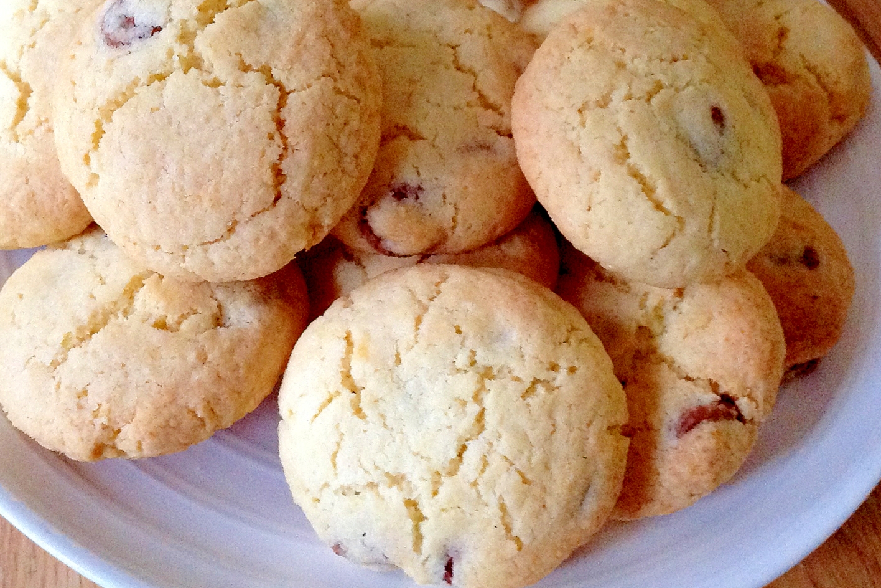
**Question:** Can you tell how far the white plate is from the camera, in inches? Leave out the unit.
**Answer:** 10

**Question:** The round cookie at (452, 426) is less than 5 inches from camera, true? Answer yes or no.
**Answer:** no

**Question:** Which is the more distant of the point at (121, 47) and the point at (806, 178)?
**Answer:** point at (806, 178)

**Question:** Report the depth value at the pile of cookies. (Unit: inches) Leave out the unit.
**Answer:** 9

